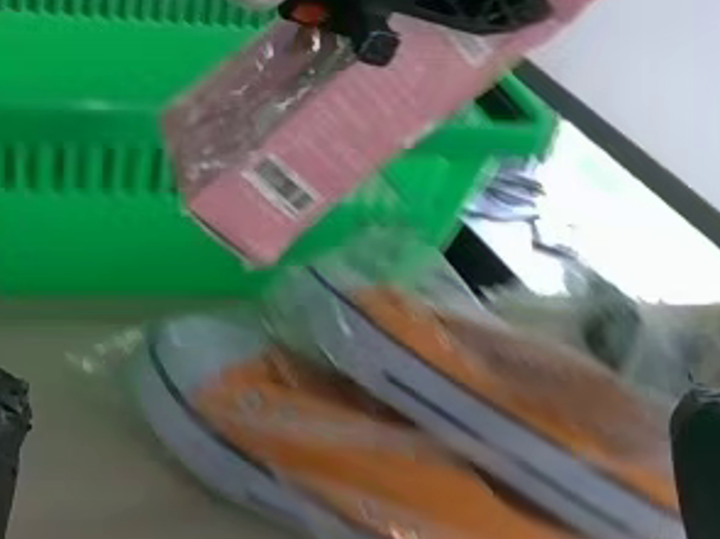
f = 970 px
Need to know if the green basket seen at (89, 152) is further from the camera than the surface at (379, 506).
Yes
Estimate how far from the lens the surface at (262, 440) is. (in cm) Leave out the unit.
40.7
